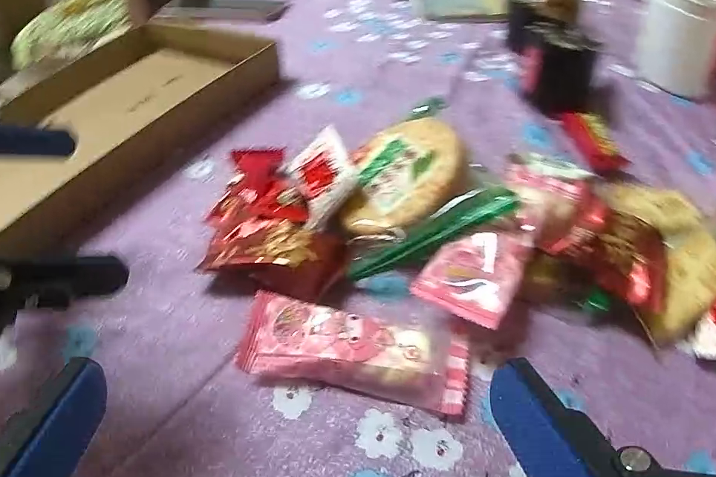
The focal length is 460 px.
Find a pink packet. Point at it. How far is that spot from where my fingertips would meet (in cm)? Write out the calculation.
Where the fingertips would meet: pixel (303, 352), depth ≈ 12.9 cm
Pink packet: pixel (355, 351), depth ≈ 17.7 cm
Forward = object depth − fingertip depth = 17.7 − 12.9 = 4.8 cm
Right of the fingertips ≈ 2.1 cm
Down from the fingertips ≈ 1.4 cm
Total distance = √(forward² + right² + down²) = √(4.8² + 2.1² + 1.4²) = 5.4 cm
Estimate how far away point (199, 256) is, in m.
0.250
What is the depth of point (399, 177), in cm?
22.6
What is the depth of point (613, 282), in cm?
16.8
